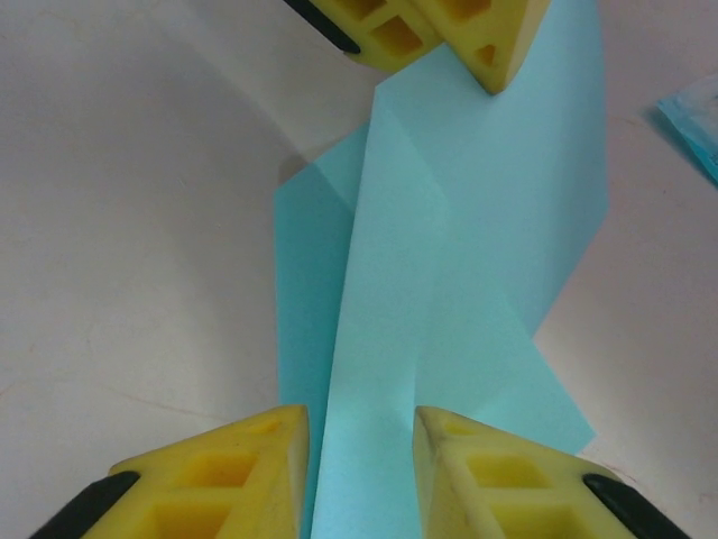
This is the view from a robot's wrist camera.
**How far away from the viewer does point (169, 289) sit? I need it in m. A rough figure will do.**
0.13 meters

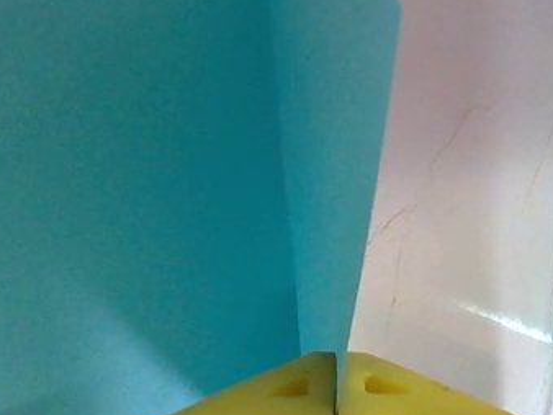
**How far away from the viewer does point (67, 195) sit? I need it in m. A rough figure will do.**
0.12 meters

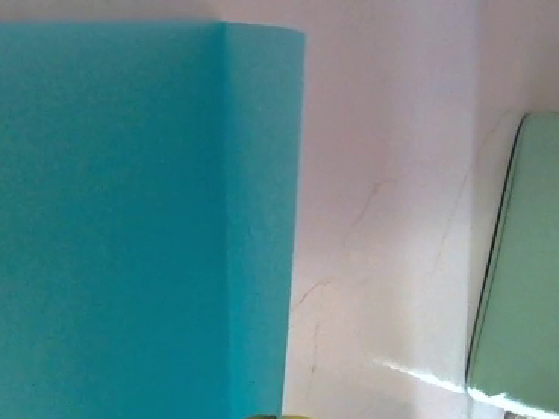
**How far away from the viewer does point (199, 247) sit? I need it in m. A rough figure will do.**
0.16 meters

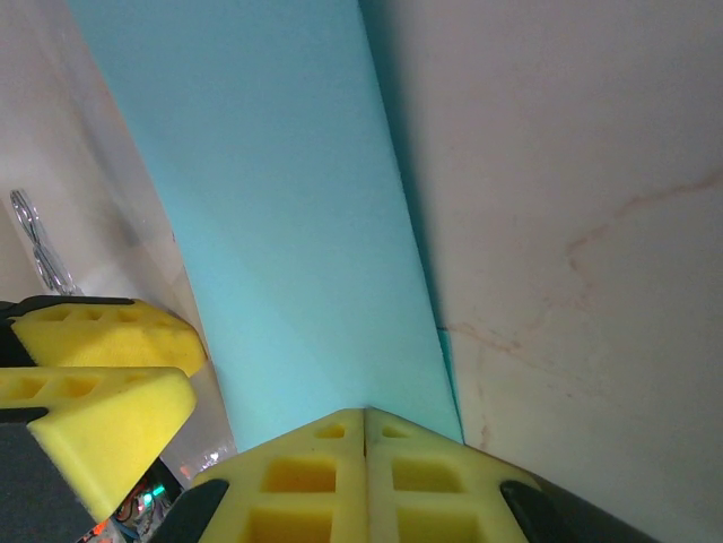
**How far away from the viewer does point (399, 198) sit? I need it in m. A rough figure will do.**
0.06 meters

